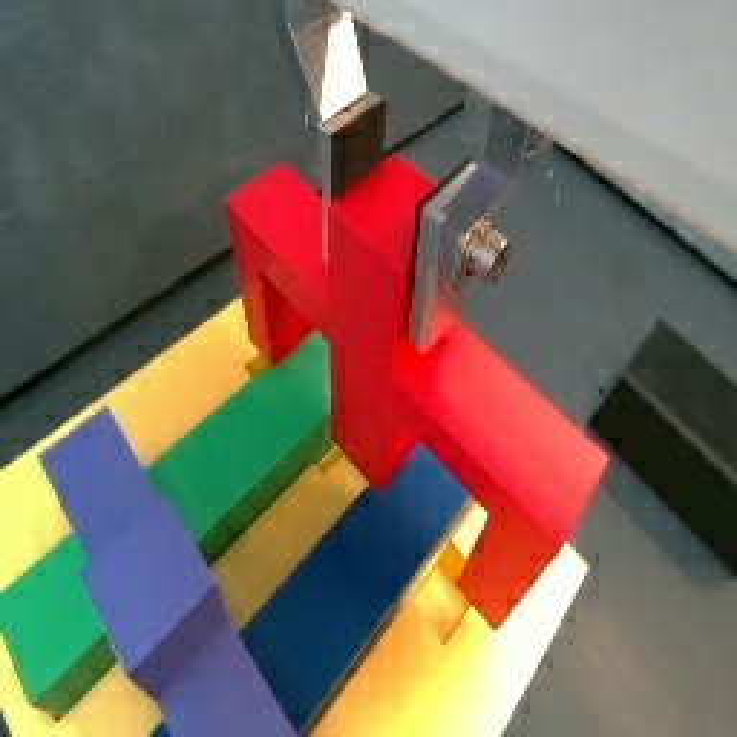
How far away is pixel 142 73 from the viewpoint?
325 mm

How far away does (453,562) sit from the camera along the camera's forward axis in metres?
0.24

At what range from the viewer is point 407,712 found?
198mm

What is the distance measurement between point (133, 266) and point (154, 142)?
0.234 feet

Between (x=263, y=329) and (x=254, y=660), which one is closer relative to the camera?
(x=254, y=660)

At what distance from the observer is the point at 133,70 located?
1.055ft

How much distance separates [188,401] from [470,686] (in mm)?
183

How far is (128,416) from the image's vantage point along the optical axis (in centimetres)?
24.5

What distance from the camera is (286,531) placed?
227 mm

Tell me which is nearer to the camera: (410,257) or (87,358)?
(410,257)

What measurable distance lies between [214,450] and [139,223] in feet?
0.62

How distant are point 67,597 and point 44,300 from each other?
0.19m

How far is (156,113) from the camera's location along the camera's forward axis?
0.33 metres

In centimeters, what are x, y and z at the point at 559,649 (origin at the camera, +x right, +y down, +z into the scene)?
(12.1, 12.6, 27.0)

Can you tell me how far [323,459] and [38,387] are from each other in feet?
0.68

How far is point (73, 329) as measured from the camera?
312 mm

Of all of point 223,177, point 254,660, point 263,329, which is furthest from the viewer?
point 223,177

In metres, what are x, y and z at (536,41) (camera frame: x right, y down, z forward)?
(0.026, -0.036, 0.065)

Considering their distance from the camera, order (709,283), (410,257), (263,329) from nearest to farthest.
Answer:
(410,257), (263,329), (709,283)

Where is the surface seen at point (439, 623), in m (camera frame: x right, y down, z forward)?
(0.043, 0.102, 0.243)

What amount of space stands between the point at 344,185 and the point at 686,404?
0.34 m

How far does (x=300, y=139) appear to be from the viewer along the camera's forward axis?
15.98 inches

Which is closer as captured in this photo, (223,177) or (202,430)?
(202,430)
